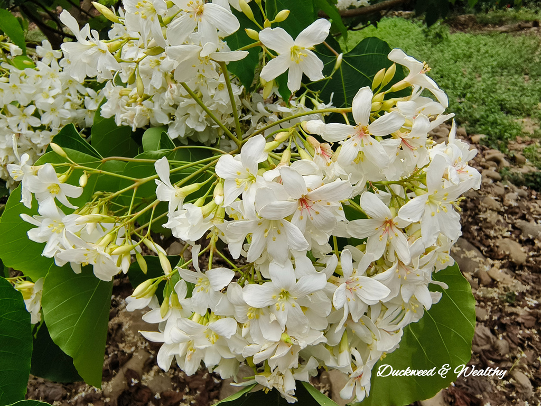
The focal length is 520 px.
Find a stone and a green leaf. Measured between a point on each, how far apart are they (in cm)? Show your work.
Stone: at (467, 256), depth ≈ 88.0 cm
Green leaf: at (78, 317), depth ≈ 38.7 cm
Gap across the image ≈ 47.9 cm
Depth gap = 88.0 - 38.7 = 49.3 cm
Straight-line distance = √(gap across the image² + depth gap²) = √(47.9² + 49.3²) = 68.7 cm
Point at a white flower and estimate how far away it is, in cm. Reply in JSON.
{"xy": [363, 131], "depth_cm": 28.9}
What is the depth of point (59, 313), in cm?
38.0
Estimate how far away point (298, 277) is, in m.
0.290
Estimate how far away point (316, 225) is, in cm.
28.3
